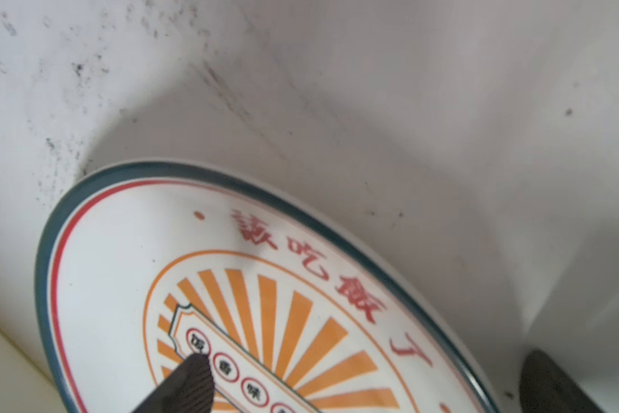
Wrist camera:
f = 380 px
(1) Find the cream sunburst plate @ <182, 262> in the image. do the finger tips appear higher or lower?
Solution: lower
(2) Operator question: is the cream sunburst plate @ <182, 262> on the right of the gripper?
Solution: no
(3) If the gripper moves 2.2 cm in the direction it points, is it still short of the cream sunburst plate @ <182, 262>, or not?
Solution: yes
